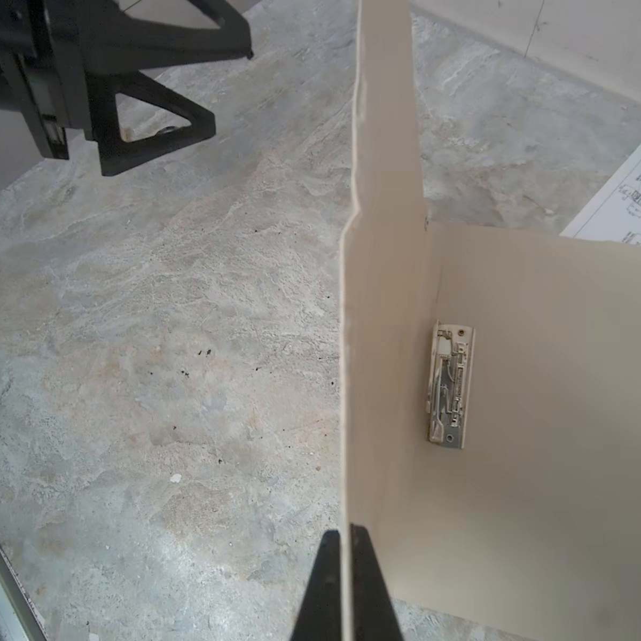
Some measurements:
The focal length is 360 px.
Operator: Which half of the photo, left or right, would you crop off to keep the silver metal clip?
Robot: left
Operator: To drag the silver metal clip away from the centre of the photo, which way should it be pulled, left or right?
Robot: right
